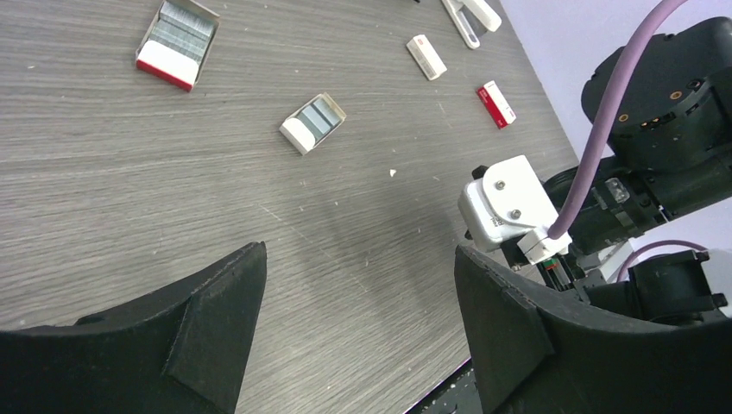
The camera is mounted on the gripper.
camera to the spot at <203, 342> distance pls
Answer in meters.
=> That's 0.092 meters.
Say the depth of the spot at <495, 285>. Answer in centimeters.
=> That's 10.3 centimeters.
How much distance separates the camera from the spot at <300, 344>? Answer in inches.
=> About 10.0 inches from the camera.
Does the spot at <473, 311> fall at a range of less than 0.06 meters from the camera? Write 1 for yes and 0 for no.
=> 0
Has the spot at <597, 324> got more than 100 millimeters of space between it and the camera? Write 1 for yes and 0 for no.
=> 0
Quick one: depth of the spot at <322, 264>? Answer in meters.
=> Somewhere near 0.286 meters.
